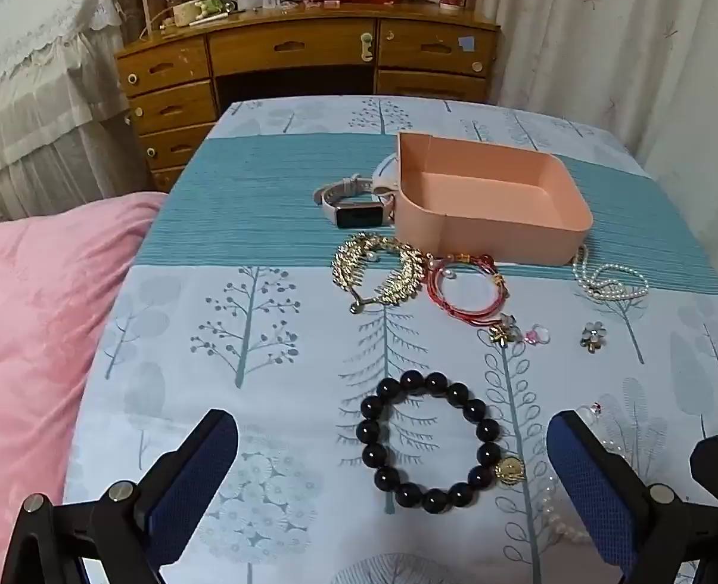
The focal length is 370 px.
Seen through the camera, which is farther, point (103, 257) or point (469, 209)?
point (103, 257)

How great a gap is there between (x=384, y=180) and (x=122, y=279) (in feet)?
1.411

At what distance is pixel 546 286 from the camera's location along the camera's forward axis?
0.280 metres

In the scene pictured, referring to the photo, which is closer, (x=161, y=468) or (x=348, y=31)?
(x=161, y=468)

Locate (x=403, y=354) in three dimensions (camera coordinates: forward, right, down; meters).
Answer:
(0.245, 0.030, 0.042)

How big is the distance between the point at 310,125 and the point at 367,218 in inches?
8.70

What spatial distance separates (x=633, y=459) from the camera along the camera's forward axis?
0.185 metres

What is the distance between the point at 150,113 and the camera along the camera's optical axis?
0.974 metres

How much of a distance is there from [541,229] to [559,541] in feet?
0.746

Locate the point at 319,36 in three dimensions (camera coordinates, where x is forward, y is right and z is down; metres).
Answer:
(0.839, -0.126, -0.713)

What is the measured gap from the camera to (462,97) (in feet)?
3.211

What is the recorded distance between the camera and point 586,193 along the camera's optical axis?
14.56 inches

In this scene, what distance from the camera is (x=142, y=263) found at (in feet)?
0.996

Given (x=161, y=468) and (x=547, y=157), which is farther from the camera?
(x=547, y=157)

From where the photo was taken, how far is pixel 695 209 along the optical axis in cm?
33.4

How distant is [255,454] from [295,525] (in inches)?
1.97

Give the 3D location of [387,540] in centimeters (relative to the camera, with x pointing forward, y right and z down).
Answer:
(17.1, 1.3, 13.8)

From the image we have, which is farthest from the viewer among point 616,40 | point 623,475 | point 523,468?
point 616,40

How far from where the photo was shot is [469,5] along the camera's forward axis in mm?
932

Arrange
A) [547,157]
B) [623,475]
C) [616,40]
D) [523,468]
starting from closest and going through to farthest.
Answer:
1. [623,475]
2. [523,468]
3. [547,157]
4. [616,40]

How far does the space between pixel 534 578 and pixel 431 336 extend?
0.590ft

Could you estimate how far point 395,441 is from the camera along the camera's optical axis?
0.680ft

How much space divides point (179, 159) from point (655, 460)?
1.412m
